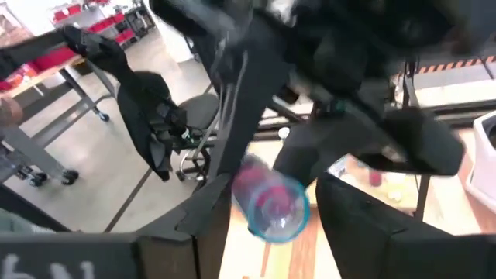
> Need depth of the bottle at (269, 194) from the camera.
Somewhere near 3.5 inches.
